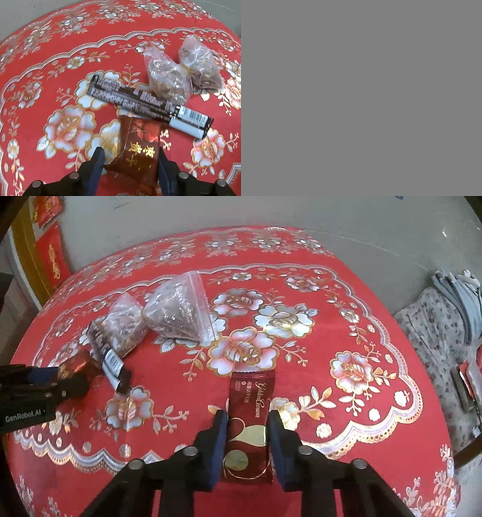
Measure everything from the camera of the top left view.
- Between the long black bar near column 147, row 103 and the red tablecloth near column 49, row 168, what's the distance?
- approx. 12.7 cm
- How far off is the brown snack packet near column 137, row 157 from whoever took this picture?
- approx. 9.4 cm
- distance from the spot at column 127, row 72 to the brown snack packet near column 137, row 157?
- approx. 11.3 cm
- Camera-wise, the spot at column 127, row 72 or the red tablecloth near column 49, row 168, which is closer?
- the red tablecloth near column 49, row 168
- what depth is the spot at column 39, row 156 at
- approx. 12.1 cm
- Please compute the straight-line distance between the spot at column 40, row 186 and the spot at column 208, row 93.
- approx. 20.6 cm
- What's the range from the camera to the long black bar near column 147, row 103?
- approx. 13.0 cm
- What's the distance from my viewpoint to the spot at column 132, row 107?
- approx. 13.6 cm
